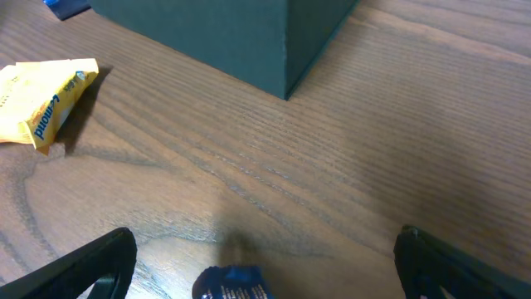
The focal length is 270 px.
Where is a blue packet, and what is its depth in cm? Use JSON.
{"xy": [233, 281], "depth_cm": 11.9}
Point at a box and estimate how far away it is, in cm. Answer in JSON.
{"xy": [260, 38], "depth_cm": 15.5}
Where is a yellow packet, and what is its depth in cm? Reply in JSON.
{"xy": [43, 86], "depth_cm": 17.5}
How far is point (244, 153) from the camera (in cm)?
17.1
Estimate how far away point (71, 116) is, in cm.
19.3
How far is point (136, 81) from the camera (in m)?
0.205
